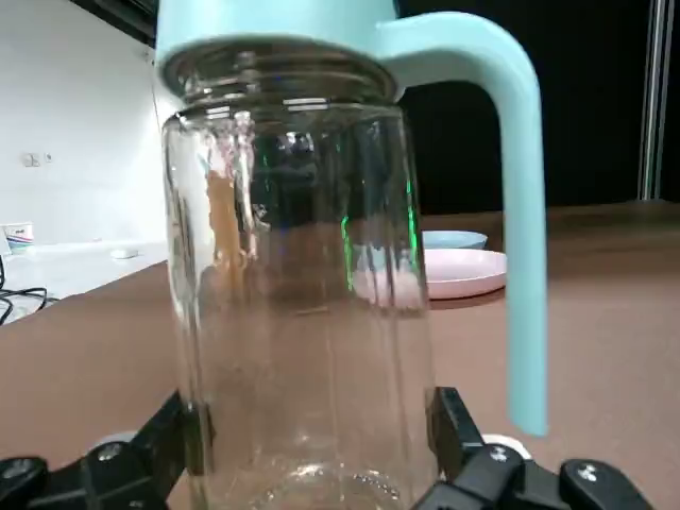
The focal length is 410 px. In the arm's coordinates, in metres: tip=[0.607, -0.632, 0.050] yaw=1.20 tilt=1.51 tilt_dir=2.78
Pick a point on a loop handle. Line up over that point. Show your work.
Loop handle: at (520, 211)
Where the gripper would land: (333, 509)
Error right in the image ≈ 0.062 m
Error up in the image ≈ -0.035 m, after correcting for the viewing angle (in raw pixels, the point is above the landing spot)
Image right, in the arm's axes = (cos(yaw), sin(yaw)) = (cos(1.20), sin(1.20)) = (0.362, 0.932)
Image up, in the arm's axes = (-sin(yaw), cos(yaw)) = (-0.932, 0.362)
Move = error right * image right + error up * image up = 0.062 * (0.362, 0.932) + (-0.035) * (-0.932, 0.362) = (0.055, 0.045) m
Goal = tip + move = (0.607, -0.632) + (0.055, 0.045) = (0.662, -0.587) m
Distance to move = sqrt(0.055^2 + 0.045^2) = 0.071 m
Lined up to begin with (within 0.02 m)? 0.071 >= 0.02, so no
